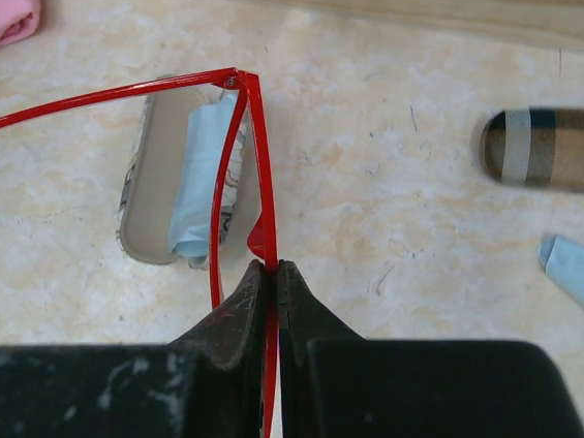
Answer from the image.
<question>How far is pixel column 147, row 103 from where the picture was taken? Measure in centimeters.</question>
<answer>32.0</answer>
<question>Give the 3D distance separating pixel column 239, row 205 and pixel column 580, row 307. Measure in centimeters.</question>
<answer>27.3</answer>
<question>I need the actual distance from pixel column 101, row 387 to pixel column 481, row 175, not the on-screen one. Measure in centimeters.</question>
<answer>34.8</answer>
